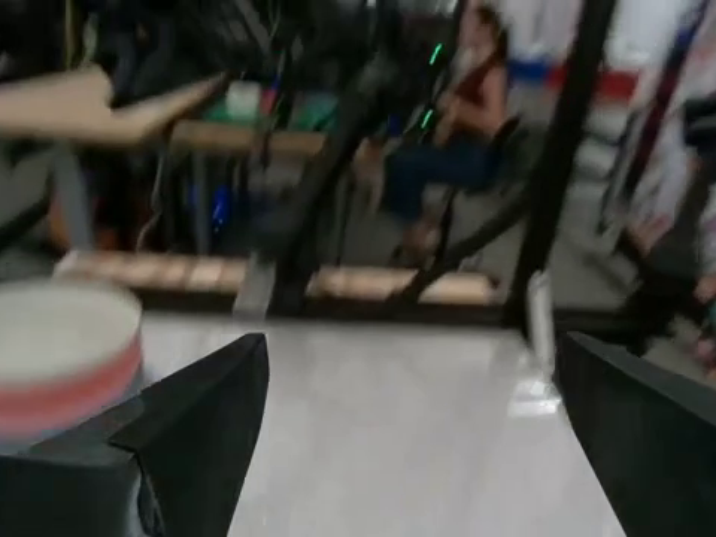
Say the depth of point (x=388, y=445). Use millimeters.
Looks like 549 mm.
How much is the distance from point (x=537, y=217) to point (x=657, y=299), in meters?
Straight line: 0.269 m.
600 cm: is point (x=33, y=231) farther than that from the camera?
no
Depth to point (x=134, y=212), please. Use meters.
Close to 2.402 m.
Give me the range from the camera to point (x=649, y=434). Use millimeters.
Approximately 75 mm.
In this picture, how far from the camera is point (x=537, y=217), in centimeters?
About 71.8 cm.
